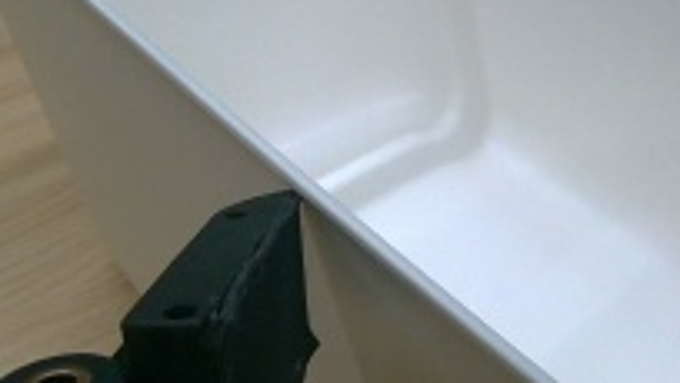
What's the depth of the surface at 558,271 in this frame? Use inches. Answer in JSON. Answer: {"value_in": 10.4}
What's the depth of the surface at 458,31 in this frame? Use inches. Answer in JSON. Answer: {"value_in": 12.6}
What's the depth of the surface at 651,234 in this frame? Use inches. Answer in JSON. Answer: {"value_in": 10.7}
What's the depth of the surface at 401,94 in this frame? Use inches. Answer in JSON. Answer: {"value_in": 12.8}
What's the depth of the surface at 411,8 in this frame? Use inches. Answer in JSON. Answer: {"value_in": 12.5}
